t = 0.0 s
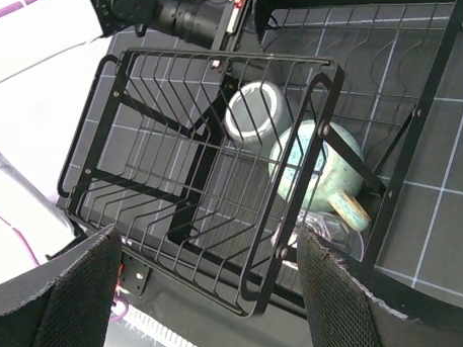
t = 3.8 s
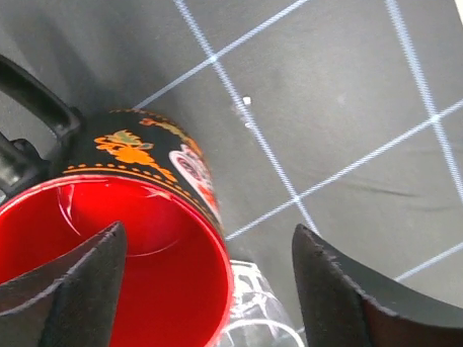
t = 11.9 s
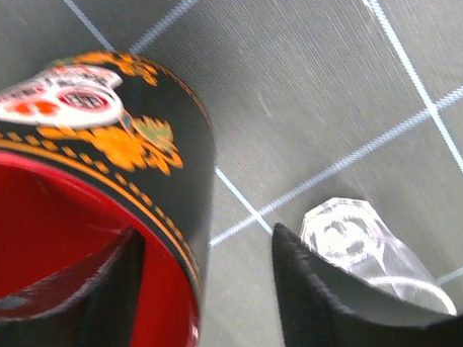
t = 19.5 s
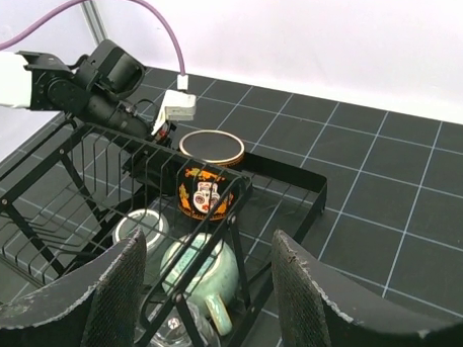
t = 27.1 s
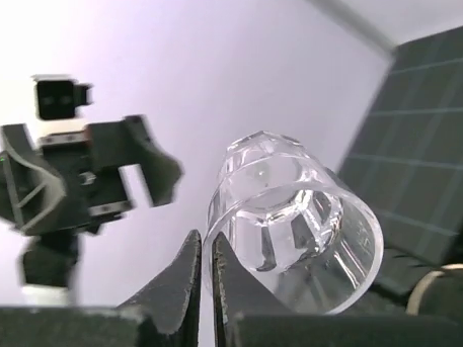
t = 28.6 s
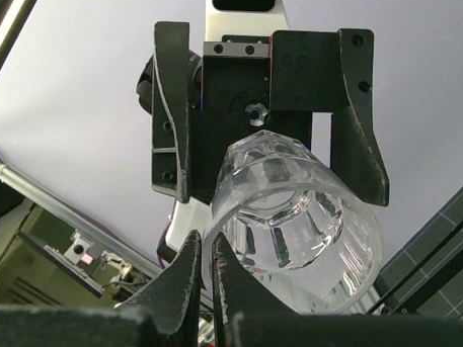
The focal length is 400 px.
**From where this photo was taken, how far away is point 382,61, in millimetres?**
822 millimetres

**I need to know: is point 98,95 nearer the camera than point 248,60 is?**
no

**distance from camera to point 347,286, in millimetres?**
151 millimetres

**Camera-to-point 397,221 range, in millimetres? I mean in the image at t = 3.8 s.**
293 millimetres

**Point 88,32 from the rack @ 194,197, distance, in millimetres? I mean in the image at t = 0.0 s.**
280 millimetres

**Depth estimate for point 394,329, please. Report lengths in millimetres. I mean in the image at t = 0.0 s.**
69 millimetres

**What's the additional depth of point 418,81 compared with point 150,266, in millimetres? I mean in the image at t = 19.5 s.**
245 millimetres

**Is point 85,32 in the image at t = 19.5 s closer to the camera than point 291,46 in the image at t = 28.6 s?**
no

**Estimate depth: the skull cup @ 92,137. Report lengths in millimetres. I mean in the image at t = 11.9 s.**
106 millimetres

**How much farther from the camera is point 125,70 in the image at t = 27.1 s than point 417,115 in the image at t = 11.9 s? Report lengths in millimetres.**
644 millimetres

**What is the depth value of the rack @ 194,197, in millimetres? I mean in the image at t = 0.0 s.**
620 millimetres

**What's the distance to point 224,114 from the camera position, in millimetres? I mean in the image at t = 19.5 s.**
917 millimetres

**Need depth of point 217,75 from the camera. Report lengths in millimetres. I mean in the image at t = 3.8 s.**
239 millimetres

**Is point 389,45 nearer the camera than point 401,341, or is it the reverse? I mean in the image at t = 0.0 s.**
point 401,341

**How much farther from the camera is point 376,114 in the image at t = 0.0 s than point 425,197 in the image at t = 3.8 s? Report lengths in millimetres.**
241 millimetres

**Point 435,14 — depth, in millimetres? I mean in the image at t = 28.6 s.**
794 millimetres

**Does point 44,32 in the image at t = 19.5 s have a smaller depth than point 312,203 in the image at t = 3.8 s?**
no

